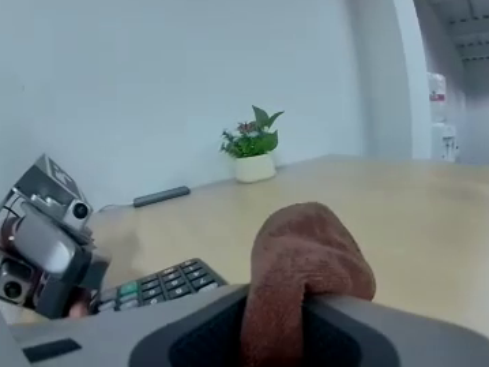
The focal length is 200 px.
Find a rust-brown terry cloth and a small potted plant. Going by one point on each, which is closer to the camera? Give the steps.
Rust-brown terry cloth: at (293, 262), depth: about 9.2 cm
Small potted plant: at (251, 146), depth: about 60.0 cm
Depths: 9.2 < 60.0
Closer: rust-brown terry cloth
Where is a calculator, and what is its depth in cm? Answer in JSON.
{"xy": [190, 277], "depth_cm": 17.6}
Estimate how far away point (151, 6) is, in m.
0.489
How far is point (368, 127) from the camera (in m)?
1.246
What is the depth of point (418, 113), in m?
1.153
